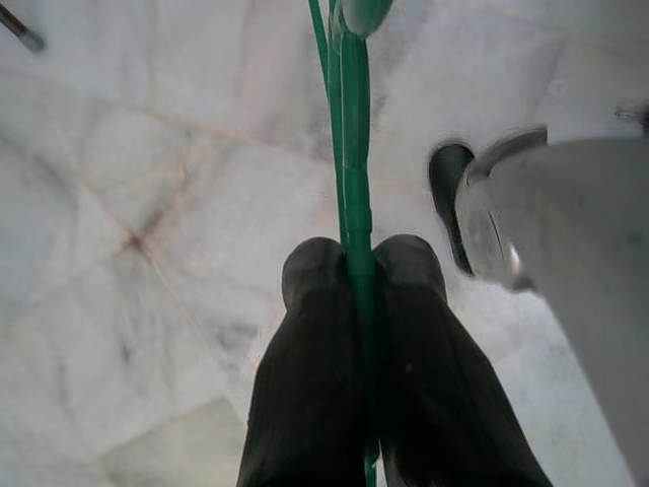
pixel (179, 241) z distance from camera: 67.8cm
pixel (416, 172) depth: 57.8cm
pixel (420, 240) camera distance: 9.1cm
